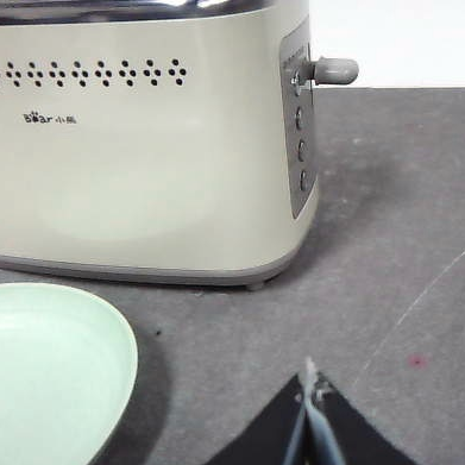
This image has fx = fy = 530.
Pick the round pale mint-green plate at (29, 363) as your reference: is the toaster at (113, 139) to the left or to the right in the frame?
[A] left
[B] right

[B] right

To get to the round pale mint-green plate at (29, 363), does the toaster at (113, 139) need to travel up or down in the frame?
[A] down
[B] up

[A] down

